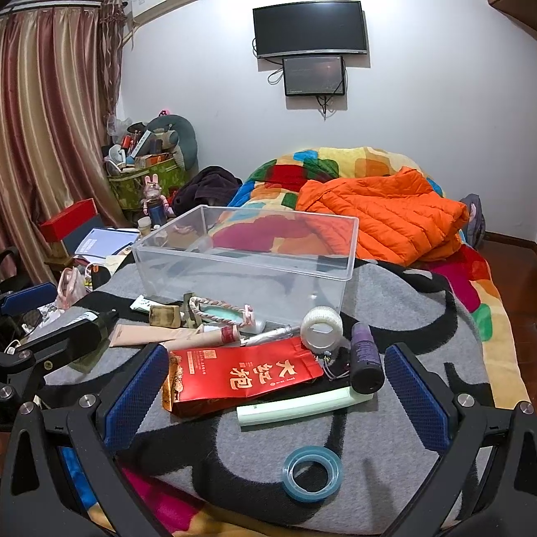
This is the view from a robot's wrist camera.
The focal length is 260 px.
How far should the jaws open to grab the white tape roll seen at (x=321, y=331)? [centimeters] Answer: 4 cm.
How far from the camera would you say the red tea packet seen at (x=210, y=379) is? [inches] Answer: 7 in.
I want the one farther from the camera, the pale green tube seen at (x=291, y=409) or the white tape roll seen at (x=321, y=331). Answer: The white tape roll.
